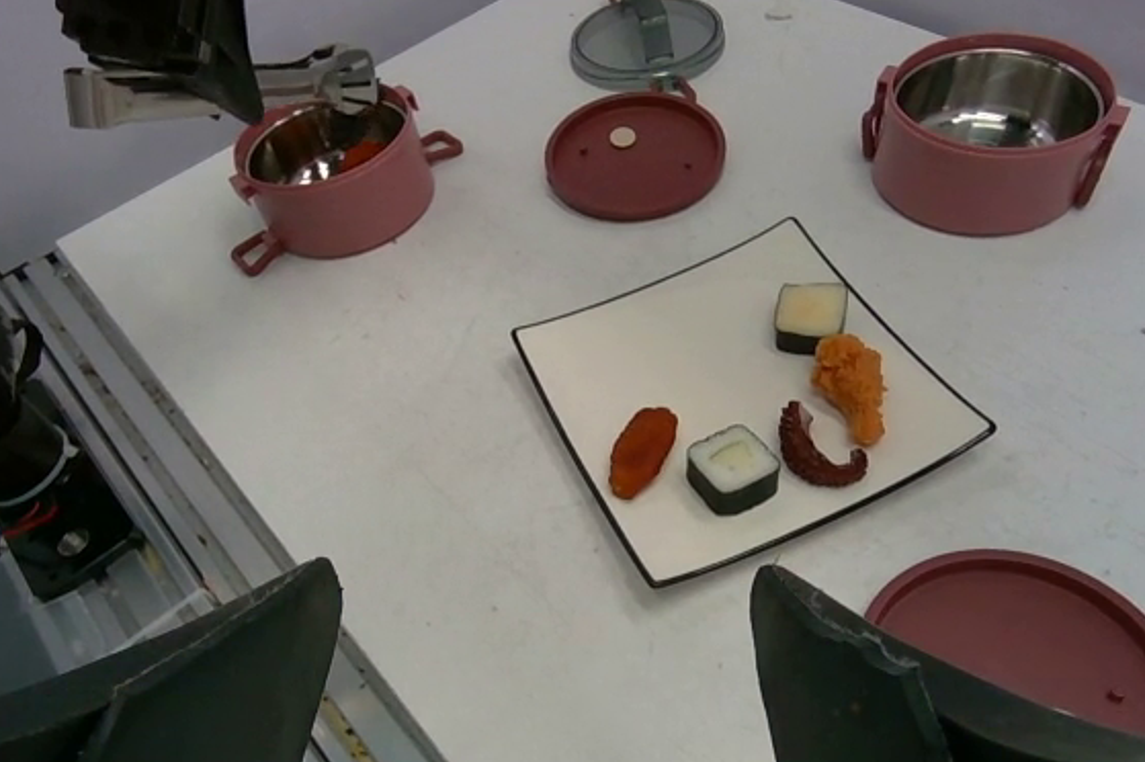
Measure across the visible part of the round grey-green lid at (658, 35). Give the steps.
Physical size: about 14.0 cm
Opposite edges: (572, 48), (722, 27)
Size in the image = sqrt((722 - 572)^2 + (48 - 27)^2) = 151 px
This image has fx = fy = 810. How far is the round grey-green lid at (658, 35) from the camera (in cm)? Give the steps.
Depth = focal length * physical size / size in the image = 810 * 14.0 / 151 = 75.1 cm
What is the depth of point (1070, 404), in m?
0.471
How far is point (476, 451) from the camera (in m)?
0.510
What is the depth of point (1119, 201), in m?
0.557
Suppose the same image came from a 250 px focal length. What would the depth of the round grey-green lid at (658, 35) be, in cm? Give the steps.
Depth = focal length * physical size / size in the image = 250 * 14.0 / 151 = 23.2 cm
